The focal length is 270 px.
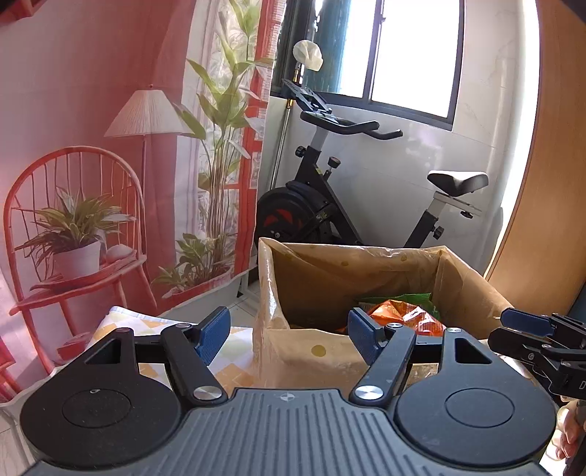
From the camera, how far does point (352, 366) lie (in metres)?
0.176

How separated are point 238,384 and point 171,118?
0.675 metres

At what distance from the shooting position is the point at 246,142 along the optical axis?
93.3 cm

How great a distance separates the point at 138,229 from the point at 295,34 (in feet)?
4.774

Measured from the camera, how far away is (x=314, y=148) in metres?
1.177

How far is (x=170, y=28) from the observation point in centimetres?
50.2

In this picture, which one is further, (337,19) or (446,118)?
(337,19)

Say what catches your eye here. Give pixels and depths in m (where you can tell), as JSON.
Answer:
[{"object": "window", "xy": [410, 55]}, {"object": "lined box", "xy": [366, 264], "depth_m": 0.380}, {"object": "wall", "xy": [487, 121], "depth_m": 0.875}, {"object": "exercise bike", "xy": [332, 198], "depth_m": 1.192}, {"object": "red chair", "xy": [73, 227], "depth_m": 0.528}]

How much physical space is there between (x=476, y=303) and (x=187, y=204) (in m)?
0.803

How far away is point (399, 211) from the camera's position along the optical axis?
4.192 feet

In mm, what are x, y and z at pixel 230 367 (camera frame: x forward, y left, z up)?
(416, 93, -198)

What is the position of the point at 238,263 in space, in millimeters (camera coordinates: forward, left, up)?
(1147, 205, -70)

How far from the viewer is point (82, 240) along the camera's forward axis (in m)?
0.558

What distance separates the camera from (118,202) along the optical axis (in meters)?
0.616

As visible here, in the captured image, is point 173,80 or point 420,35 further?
point 420,35

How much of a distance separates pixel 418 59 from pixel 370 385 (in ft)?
5.023

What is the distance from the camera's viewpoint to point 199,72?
0.652 m

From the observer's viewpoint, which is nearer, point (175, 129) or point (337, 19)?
point (175, 129)
